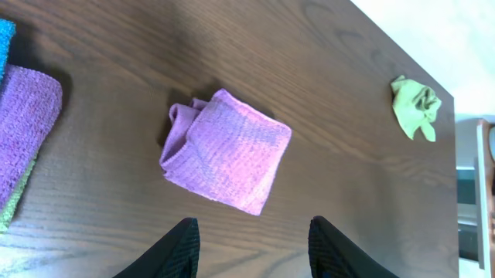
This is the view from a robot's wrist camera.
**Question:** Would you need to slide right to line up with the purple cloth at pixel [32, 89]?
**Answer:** No

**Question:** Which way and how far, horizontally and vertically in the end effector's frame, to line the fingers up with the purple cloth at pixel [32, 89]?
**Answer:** The gripper should go 16.8 cm left and 2.2 cm up.

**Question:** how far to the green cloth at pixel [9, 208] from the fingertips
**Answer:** It measures 21.6 cm.

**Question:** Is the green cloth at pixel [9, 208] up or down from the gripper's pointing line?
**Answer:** For pointing at the green cloth at pixel [9, 208], the required vertical shift in the end effector's frame is down.

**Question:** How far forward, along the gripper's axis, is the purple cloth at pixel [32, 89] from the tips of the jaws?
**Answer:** 11.9 cm more.

